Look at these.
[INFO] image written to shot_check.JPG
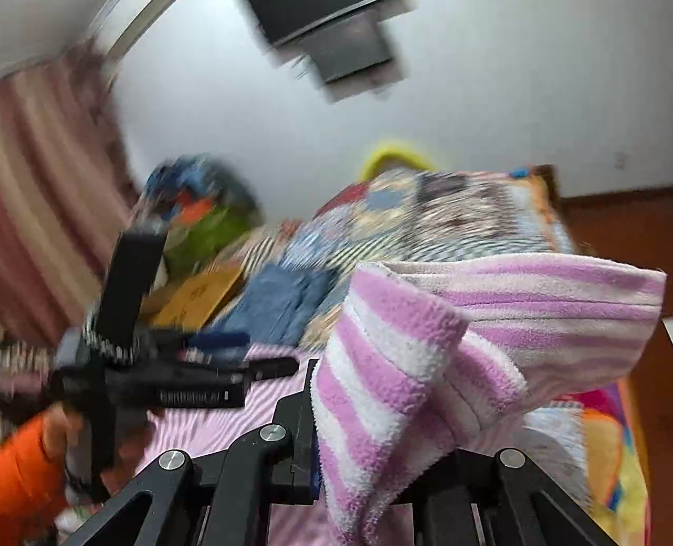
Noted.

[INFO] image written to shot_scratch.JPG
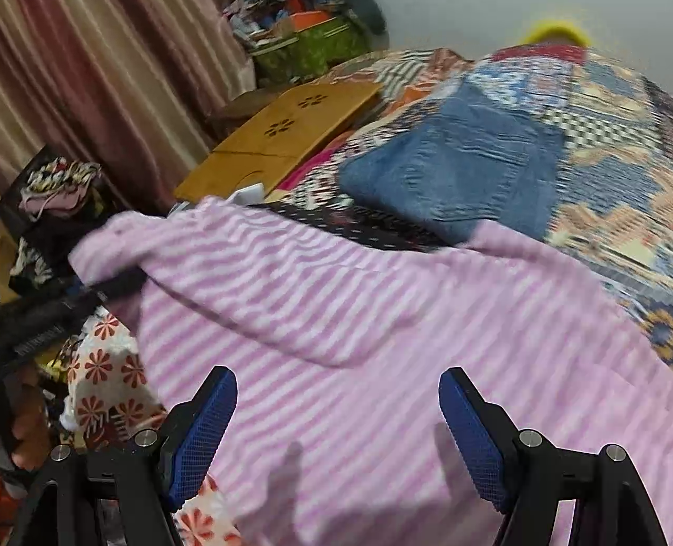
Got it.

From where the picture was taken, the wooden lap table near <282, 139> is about 2.2 feet away.
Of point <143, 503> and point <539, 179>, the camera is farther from point <539, 179>.
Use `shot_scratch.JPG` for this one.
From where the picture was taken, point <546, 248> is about 0.7 feet away.
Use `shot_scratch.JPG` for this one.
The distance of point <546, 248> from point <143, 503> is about 0.9 feet.
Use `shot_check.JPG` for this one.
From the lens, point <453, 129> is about 4.8 feet away.
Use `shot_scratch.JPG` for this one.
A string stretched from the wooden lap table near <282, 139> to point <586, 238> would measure 2.1 feet.
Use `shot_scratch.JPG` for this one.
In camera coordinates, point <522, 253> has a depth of 0.7 feet.
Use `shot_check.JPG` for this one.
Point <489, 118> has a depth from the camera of 4.4 feet.
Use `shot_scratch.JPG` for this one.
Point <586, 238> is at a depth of 0.7 feet.
